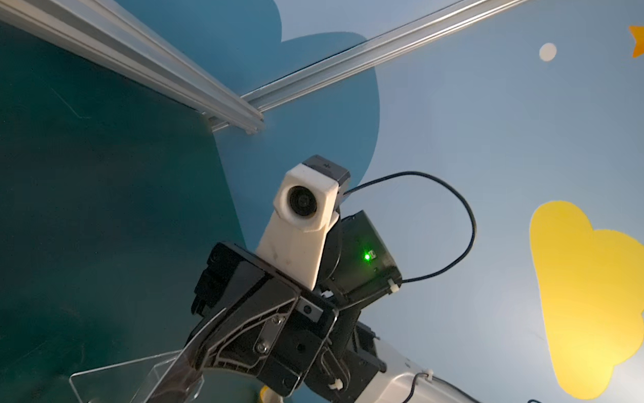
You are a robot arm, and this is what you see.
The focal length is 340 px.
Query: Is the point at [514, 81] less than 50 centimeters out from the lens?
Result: No.
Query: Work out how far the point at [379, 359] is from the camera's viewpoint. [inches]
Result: 12.6 inches.
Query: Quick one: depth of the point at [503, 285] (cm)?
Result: 72.3 centimeters.
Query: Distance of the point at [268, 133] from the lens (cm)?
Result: 71.1 centimeters.
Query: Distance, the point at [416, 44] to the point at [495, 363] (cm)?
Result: 58.4 centimeters.
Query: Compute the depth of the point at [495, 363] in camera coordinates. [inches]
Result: 29.0 inches.
